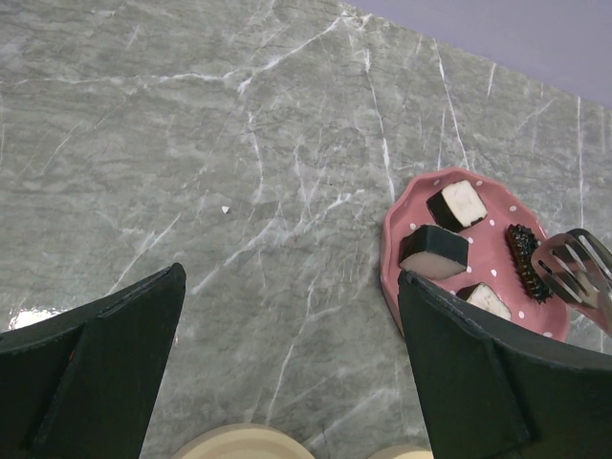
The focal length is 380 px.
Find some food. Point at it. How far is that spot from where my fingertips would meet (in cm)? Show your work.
Where the fingertips would meet: pixel (289, 276), depth ≈ 14.9 cm
Food: pixel (432, 252), depth ≈ 27.2 cm
Forward = object depth − fingertip depth = 27.2 − 14.9 = 12.3 cm
Right of the fingertips ≈ 9.9 cm
Down from the fingertips ≈ -0.2 cm
Straight-line distance = √(forward² + right² + down²) = √(12.3² + 9.9² + (-0.2)²) = 15.8 cm
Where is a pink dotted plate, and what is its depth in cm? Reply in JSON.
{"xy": [490, 258], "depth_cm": 34.2}
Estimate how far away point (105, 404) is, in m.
0.09
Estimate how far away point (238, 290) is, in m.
0.26
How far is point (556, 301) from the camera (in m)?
0.34
